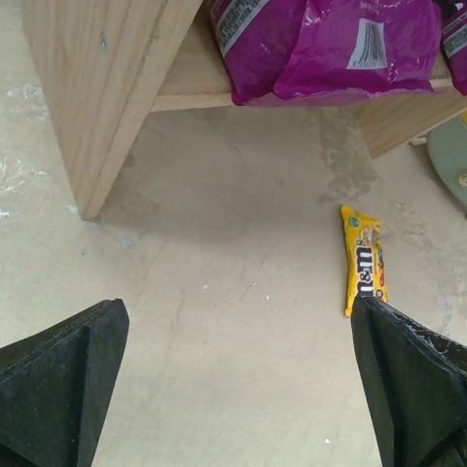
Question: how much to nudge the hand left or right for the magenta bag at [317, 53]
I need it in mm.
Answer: Right: 32 millimetres

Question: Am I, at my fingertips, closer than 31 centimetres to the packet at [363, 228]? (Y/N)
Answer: N

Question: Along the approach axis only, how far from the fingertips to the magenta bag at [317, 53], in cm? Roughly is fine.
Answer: 10 centimetres

